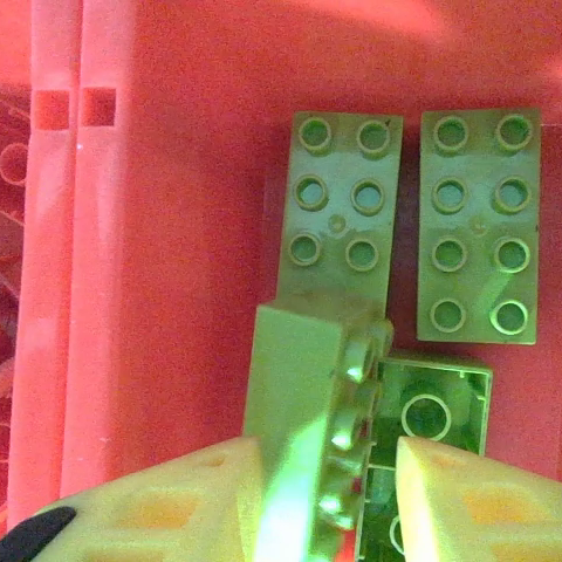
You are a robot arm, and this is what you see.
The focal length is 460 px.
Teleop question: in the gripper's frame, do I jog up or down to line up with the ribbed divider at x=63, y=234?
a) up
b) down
a)
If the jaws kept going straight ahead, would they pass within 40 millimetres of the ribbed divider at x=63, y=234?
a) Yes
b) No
b)
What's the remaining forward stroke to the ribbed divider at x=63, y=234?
8 millimetres.
